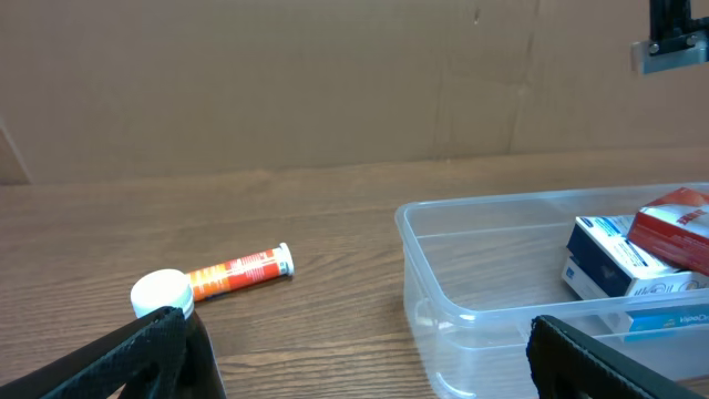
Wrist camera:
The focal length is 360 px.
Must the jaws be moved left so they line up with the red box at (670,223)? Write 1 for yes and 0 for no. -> 0
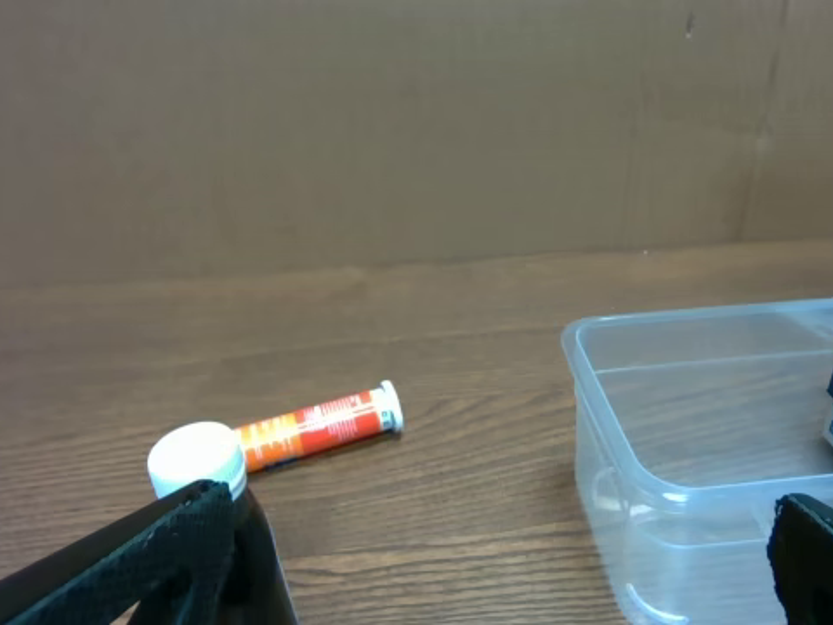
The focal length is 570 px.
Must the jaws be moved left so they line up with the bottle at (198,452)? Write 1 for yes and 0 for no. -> 1
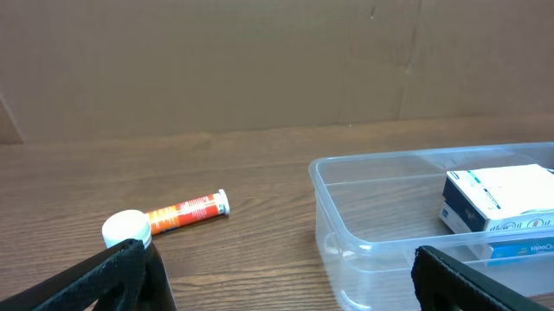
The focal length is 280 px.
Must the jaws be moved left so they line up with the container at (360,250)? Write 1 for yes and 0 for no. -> 0
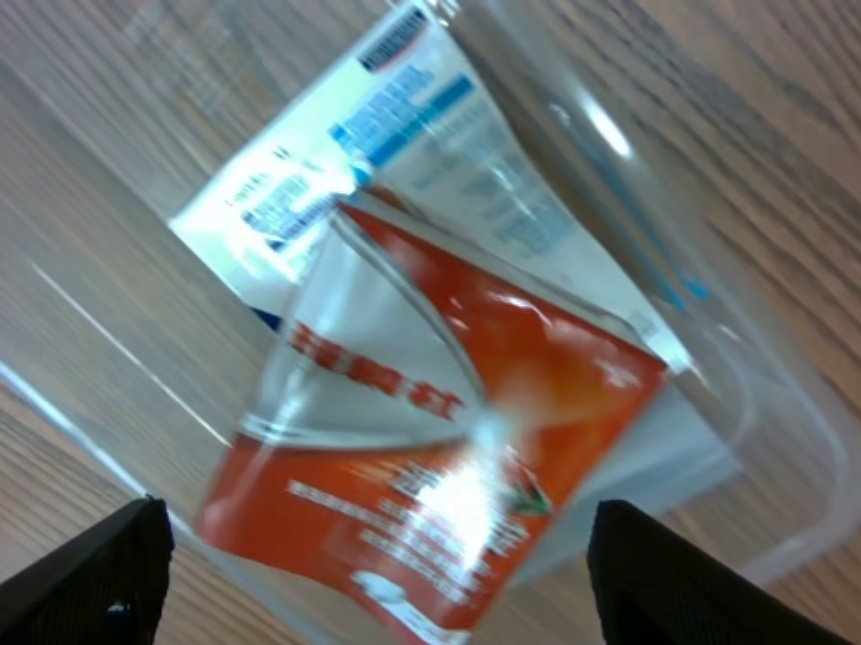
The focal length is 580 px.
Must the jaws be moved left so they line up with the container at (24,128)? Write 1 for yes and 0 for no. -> 1
